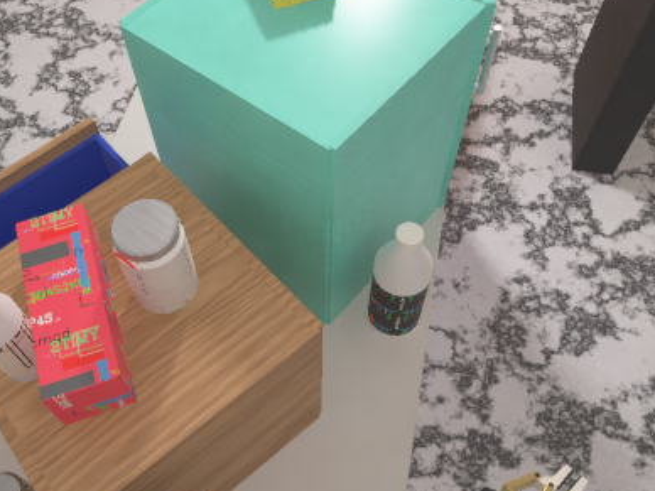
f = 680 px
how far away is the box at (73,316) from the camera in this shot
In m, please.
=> about 0.577 m
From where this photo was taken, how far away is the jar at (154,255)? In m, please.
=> about 0.564 m
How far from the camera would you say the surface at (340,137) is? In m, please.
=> about 0.630 m
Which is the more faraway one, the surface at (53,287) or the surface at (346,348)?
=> the surface at (346,348)
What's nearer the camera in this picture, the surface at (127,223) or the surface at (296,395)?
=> the surface at (127,223)
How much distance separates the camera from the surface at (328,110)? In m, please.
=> about 0.649 m
